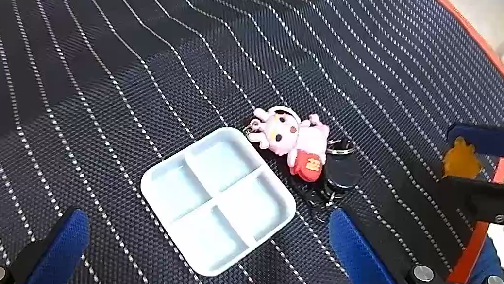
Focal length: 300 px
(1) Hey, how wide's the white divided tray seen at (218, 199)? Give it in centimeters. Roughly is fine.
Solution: 6 cm
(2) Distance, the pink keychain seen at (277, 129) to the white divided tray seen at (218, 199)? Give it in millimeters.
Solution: 47 mm
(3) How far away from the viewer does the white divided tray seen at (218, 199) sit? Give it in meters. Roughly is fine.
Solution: 0.13 m
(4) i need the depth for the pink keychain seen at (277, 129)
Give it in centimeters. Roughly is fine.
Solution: 15 cm
